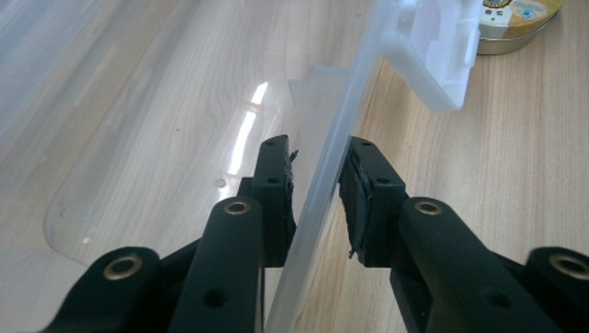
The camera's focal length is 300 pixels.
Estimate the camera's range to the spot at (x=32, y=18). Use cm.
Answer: about 26.4 centimetres
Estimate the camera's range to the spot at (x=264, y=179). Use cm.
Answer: about 8.5 centimetres
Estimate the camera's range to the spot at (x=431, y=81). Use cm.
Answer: about 11.6 centimetres
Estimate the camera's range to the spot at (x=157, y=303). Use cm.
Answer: about 6.1 centimetres
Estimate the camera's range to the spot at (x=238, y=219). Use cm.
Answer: about 7.2 centimetres
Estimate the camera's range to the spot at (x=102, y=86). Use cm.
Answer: about 22.5 centimetres
